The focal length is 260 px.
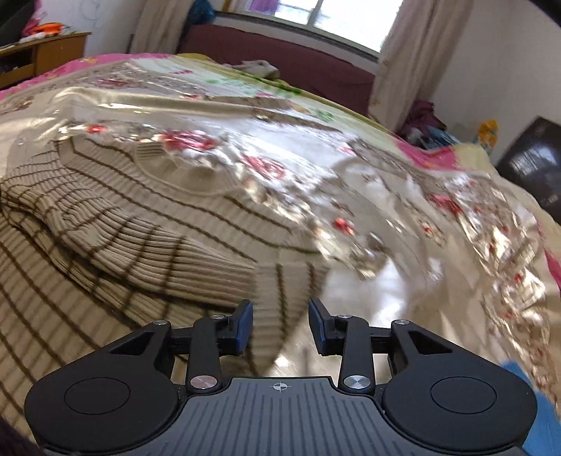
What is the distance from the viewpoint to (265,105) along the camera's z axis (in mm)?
629

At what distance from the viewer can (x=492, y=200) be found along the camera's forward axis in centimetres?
49.6

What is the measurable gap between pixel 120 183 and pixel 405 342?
0.283 meters

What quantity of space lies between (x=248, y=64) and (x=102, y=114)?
1484mm

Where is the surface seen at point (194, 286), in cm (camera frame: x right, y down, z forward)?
(-5.9, 2.9, 17.1)

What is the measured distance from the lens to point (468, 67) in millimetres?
1213

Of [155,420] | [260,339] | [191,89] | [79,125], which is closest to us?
[155,420]

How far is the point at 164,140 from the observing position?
0.331 metres

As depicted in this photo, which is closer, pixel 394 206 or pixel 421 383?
pixel 421 383

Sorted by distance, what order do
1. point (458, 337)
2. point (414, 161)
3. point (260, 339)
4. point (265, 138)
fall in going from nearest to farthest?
1. point (260, 339)
2. point (458, 337)
3. point (265, 138)
4. point (414, 161)

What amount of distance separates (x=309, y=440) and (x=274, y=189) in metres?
0.299

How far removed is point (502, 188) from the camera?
0.515 meters

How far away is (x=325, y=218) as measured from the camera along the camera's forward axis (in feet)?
1.028

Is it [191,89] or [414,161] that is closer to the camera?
[191,89]

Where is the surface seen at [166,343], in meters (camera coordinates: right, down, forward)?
(-0.038, 0.033, 0.076)

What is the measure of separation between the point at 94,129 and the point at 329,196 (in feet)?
1.226

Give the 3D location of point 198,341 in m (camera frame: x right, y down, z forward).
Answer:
(-0.027, 0.032, 0.077)

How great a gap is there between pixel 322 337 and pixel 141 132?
0.391m

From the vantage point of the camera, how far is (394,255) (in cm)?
30.7

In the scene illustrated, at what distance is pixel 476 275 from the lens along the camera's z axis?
1.177 ft

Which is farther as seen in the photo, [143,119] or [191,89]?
[191,89]

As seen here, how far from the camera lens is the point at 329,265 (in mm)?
251

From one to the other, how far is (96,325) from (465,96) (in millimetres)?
2179
